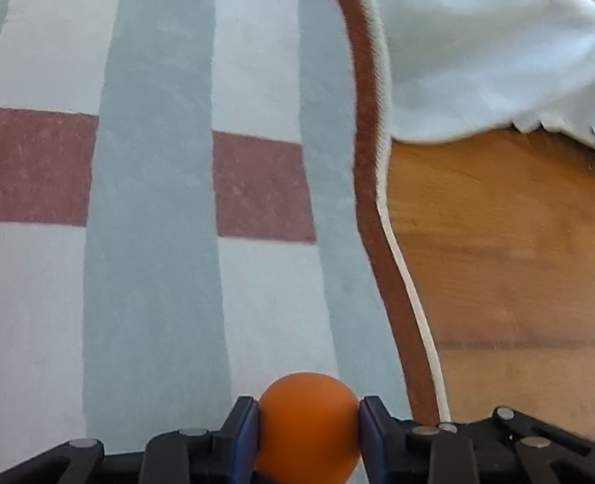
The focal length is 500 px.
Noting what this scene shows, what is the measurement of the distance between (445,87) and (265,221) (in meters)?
0.168

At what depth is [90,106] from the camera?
0.250 metres

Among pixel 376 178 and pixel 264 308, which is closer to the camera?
pixel 264 308

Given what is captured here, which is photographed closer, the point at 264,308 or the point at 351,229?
the point at 264,308

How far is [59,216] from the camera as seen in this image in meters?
0.215

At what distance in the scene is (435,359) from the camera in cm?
26.9

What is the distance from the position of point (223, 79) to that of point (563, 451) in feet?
0.882

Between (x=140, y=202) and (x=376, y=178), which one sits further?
(x=376, y=178)

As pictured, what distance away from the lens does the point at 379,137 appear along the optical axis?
30.7cm

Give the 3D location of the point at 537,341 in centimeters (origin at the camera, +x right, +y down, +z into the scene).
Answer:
(17.1, 6.8, 32.6)

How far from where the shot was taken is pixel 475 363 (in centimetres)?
28.9

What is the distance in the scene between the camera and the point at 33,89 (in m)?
0.238

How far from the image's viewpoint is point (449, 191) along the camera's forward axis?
0.354m

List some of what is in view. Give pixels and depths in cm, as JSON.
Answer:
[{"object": "rug", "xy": [159, 145], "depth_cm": 25.7}]

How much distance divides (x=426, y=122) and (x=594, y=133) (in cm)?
23.2

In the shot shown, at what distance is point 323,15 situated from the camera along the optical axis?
277 millimetres

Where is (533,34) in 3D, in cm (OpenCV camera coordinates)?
(14.9, -13.6, 27.9)
